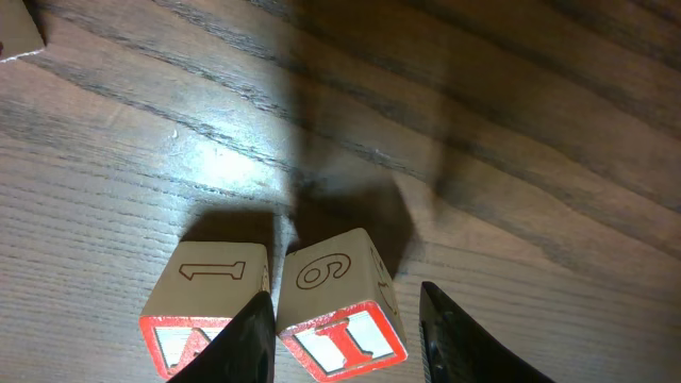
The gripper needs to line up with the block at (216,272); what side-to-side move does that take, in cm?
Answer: Probably 3.5 cm to the left.
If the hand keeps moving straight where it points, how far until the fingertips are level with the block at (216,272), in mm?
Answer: The block at (216,272) is 10 mm ahead.
